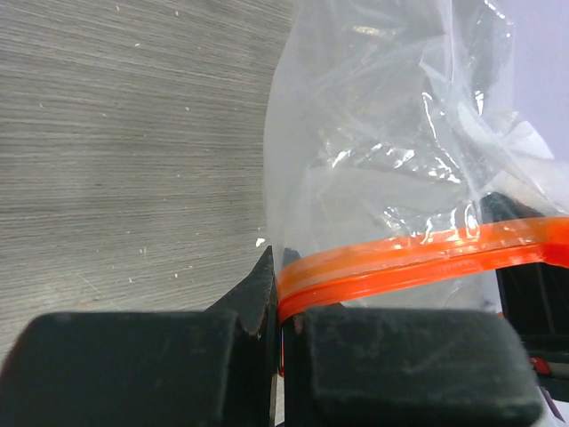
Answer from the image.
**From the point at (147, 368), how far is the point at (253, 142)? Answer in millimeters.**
Roughly 293 mm.

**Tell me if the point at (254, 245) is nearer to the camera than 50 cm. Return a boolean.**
True

